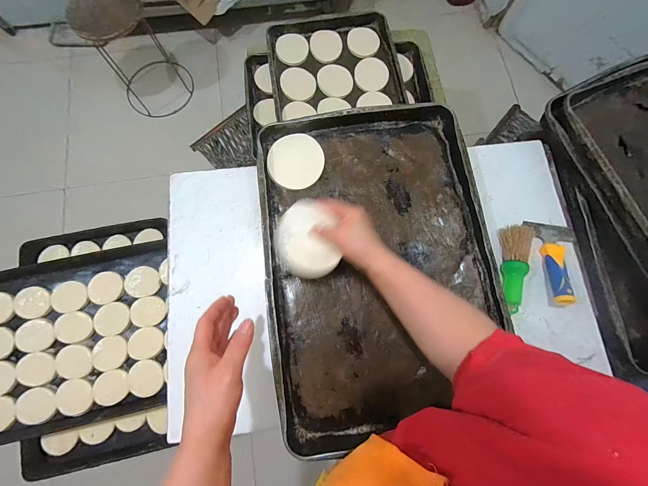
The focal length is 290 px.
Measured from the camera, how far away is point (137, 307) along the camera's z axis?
29.97 inches

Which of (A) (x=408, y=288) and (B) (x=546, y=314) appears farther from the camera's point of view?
(B) (x=546, y=314)

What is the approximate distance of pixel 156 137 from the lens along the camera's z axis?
4.953 ft

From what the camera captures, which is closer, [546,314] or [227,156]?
[546,314]

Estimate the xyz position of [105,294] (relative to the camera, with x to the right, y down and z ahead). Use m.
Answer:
(-0.577, 0.136, 0.764)

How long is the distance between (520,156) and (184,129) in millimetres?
1518

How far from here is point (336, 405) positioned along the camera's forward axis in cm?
49.6

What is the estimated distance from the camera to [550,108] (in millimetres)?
560

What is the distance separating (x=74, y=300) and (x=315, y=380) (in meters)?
0.694

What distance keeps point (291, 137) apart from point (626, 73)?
25.14 inches

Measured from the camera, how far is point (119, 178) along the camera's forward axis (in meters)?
1.510

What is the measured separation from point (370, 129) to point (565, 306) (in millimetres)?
497

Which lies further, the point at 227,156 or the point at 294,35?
the point at 227,156

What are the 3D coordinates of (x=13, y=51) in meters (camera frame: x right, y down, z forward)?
(-1.664, -1.026, 1.548)

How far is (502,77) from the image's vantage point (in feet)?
4.429

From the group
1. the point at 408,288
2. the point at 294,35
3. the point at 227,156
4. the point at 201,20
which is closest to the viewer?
the point at 408,288

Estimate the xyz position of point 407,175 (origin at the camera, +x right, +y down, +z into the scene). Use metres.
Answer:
(0.170, -0.138, 0.585)

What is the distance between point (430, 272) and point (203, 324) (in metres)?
0.405

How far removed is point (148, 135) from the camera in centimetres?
152.5

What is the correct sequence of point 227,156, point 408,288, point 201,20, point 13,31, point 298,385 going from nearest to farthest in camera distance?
point 408,288
point 298,385
point 227,156
point 201,20
point 13,31

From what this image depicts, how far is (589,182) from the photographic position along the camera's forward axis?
54.4 centimetres

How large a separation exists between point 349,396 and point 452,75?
1.694 m

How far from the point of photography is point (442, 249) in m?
0.550
